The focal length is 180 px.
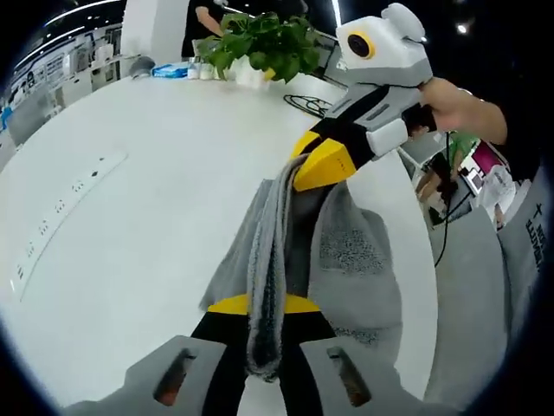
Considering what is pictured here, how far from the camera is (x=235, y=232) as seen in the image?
18.3 cm

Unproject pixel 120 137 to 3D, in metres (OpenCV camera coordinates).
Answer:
(-0.263, -0.130, 0.224)

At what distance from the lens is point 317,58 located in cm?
39.4

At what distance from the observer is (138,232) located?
150 millimetres

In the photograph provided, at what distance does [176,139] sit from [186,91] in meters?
0.277

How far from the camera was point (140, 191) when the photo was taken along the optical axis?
0.584 ft

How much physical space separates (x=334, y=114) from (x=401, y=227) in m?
0.256

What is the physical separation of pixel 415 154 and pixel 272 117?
1.272 metres

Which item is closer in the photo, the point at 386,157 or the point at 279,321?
the point at 279,321

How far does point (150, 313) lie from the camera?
0.364 ft

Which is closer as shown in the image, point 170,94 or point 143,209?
point 143,209

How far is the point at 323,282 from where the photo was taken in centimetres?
15.8

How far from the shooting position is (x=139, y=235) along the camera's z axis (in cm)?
14.9

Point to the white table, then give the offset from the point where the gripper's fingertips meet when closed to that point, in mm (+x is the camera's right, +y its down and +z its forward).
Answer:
[147, 216], offset (-127, -45, 39)

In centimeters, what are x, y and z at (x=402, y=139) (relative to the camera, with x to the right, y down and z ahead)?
(9.3, -5.0, 9.6)

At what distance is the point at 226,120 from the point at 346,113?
0.256 metres

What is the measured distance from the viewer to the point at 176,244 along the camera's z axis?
15.6 cm

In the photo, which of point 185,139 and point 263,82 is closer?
point 185,139
